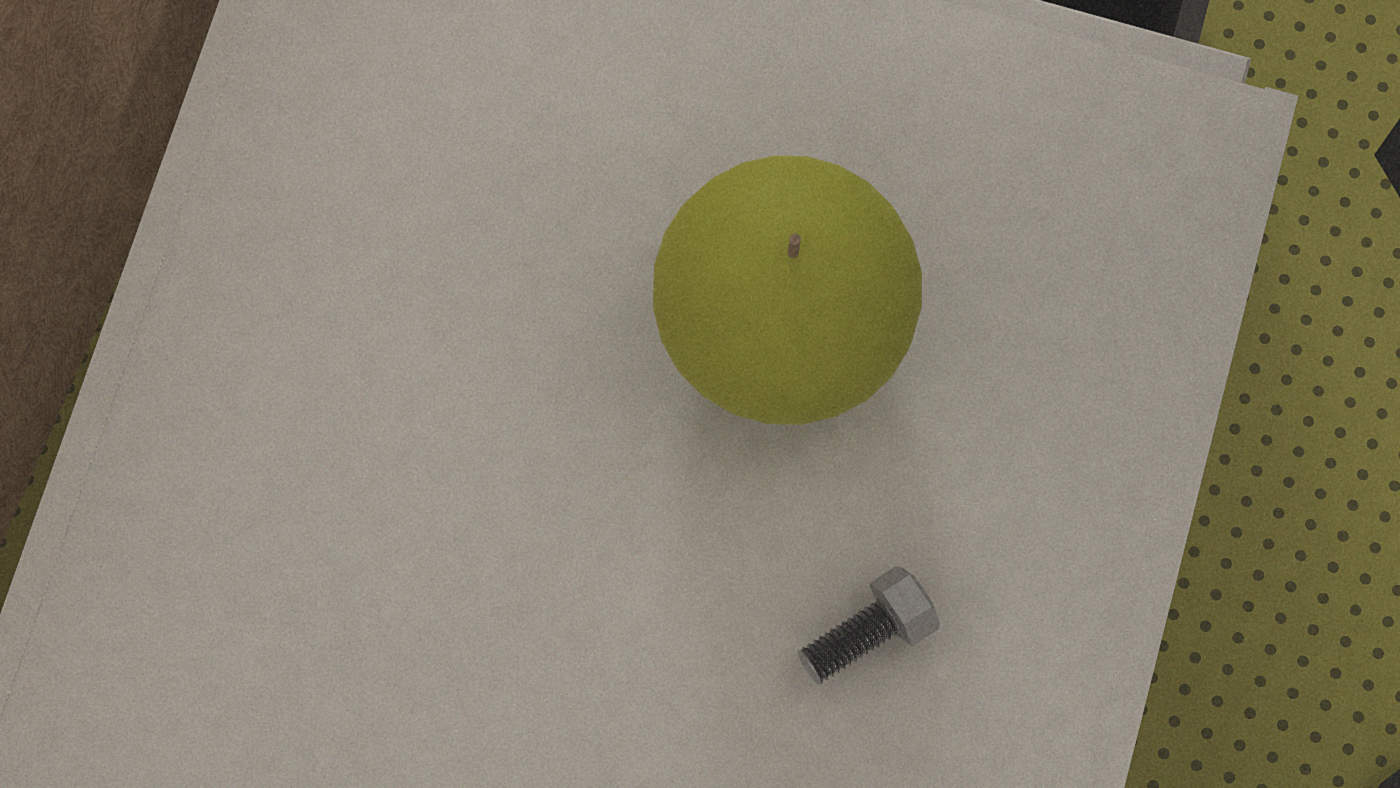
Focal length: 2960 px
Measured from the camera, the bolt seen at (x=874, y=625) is 68.9 cm away.
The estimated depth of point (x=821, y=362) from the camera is 66.7 cm.
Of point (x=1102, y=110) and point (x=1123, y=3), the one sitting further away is point (x=1123, y=3).
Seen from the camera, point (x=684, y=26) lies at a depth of 74.0 cm.
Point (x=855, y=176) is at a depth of 68.6 cm.
